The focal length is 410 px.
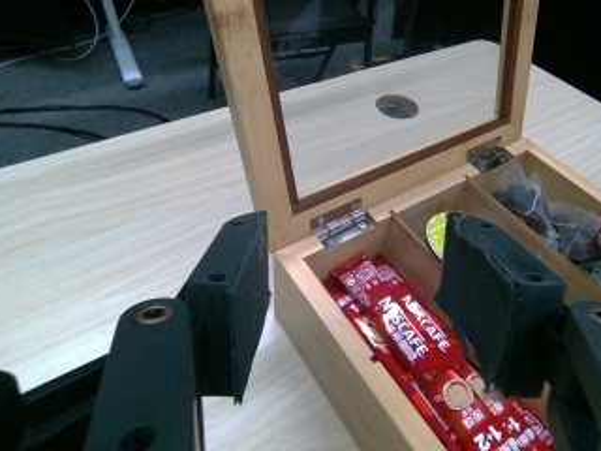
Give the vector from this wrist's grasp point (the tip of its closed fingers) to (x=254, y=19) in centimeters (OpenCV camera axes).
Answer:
(-3.6, -9.7, 6.5)

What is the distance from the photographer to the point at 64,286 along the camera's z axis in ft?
0.98

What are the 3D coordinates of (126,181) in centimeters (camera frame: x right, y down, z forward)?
(-15.4, -3.9, 37.1)

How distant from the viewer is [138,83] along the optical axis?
158.2 centimetres

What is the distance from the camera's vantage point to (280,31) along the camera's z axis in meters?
0.19

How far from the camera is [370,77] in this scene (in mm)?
241

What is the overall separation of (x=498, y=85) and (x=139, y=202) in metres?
0.30

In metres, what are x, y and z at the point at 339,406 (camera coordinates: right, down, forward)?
(0.023, 0.105, 0.236)

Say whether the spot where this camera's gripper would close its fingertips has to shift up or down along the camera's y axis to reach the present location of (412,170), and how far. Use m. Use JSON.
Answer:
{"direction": "up", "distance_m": 0.044}

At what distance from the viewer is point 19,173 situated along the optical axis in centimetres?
37.1

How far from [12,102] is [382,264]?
5.516 ft

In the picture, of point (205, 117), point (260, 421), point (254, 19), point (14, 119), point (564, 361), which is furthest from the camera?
point (14, 119)

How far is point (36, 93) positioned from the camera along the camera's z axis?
60.12 inches

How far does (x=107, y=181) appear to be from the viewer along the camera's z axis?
37.0 centimetres

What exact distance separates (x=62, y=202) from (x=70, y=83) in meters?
1.49

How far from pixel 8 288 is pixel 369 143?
268 millimetres

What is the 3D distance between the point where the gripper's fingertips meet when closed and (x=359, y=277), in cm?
14.0

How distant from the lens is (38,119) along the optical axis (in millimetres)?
1430

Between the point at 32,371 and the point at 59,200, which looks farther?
the point at 59,200

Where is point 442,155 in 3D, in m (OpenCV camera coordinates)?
(0.098, -0.049, 0.276)

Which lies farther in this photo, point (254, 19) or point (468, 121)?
point (468, 121)

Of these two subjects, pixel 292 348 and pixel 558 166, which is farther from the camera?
pixel 558 166

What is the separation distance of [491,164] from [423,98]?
3.03 inches

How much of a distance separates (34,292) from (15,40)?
6.286 ft

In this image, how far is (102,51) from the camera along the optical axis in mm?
1749

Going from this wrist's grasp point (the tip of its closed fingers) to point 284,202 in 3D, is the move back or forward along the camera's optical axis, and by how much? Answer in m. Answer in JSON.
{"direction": "forward", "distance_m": 0.112}

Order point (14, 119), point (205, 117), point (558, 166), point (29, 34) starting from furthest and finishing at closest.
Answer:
point (29, 34), point (14, 119), point (205, 117), point (558, 166)
